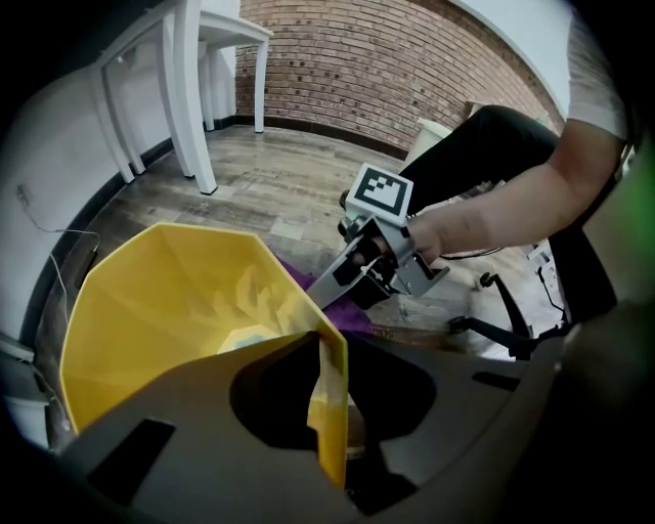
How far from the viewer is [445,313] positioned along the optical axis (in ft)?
1.391

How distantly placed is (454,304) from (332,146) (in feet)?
3.916

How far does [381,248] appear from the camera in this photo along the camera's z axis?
0.155 m

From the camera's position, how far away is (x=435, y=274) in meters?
0.165

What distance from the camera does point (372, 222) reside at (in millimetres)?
149

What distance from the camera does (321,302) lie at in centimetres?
15.0

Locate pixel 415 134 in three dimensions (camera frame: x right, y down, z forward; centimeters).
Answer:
(72.2, -103.4, 97.3)

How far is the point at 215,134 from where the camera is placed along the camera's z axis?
858 millimetres

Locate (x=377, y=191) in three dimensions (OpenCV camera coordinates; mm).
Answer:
(53, -72, 154)

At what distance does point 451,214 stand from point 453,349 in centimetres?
45.4

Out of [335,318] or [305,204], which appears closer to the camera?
[335,318]

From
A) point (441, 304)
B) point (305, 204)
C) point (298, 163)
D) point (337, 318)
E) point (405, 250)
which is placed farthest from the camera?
point (298, 163)

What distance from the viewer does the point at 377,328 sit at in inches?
14.31

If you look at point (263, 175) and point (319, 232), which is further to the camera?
point (263, 175)

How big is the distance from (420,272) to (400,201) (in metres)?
0.083

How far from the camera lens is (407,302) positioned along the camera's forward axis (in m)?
0.421

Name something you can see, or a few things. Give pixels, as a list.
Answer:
- yellow trash bin [175,308]

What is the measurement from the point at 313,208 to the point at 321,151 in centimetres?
60.3
